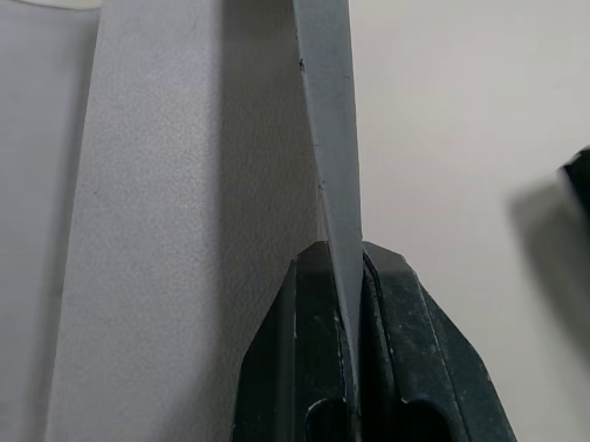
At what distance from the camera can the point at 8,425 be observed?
0.305 feet

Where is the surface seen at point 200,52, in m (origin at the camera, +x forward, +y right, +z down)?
(0.122, -0.025, -0.045)

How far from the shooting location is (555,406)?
0.358 feet

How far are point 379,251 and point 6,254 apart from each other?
91 millimetres

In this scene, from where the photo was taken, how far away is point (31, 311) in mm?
107

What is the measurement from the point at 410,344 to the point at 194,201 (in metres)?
0.06

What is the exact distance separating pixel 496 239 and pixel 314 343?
82 mm

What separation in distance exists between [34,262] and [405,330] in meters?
0.09

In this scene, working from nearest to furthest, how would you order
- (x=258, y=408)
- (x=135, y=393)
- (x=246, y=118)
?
(x=258, y=408) → (x=135, y=393) → (x=246, y=118)

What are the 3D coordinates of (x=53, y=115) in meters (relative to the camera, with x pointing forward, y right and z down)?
(0.127, -0.067, -0.029)

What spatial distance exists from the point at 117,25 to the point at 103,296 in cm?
7.4

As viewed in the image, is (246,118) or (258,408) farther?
(246,118)

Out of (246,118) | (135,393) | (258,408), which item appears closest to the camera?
(258,408)

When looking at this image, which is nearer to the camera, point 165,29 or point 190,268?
point 190,268

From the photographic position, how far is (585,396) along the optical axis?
4.32 inches

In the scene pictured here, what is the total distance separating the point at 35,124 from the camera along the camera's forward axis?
12.6 centimetres

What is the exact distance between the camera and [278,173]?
0.11m

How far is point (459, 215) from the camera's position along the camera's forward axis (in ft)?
0.42

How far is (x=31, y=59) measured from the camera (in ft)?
0.44

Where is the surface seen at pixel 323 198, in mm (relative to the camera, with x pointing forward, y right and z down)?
(78, 5, -4)

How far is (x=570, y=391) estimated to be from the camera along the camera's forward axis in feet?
0.36
